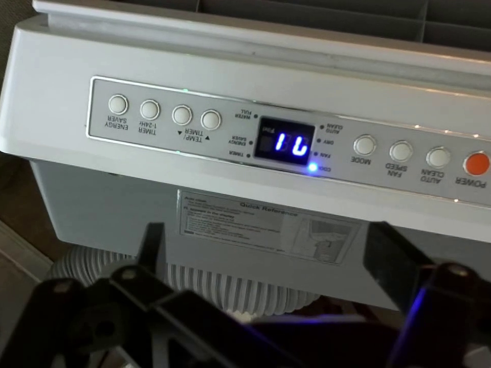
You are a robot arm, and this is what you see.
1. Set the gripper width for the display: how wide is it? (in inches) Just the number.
1.5
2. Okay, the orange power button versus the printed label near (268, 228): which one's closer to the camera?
orange power button
